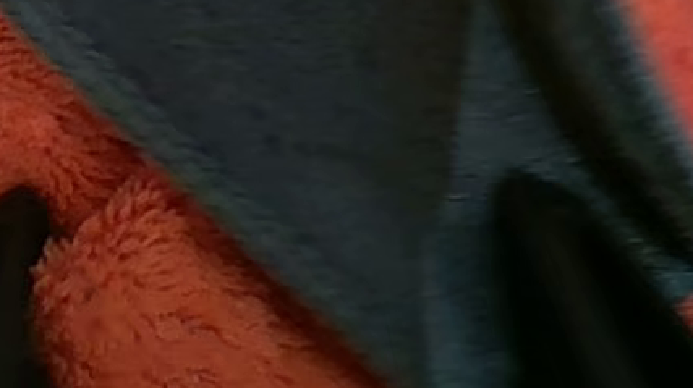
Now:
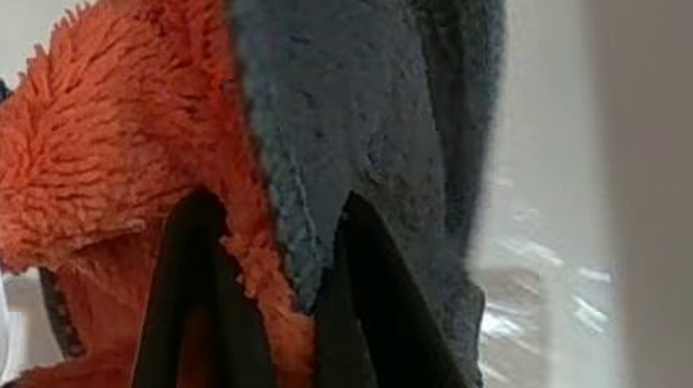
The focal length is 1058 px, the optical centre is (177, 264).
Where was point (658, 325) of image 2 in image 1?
out of view
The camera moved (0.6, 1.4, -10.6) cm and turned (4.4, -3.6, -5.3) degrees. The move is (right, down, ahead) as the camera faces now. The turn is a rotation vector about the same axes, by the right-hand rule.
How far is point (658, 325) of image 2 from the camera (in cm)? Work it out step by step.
Match in image 1: out of view, so can't triangulate
Depth by eye ≈ 27.6 cm
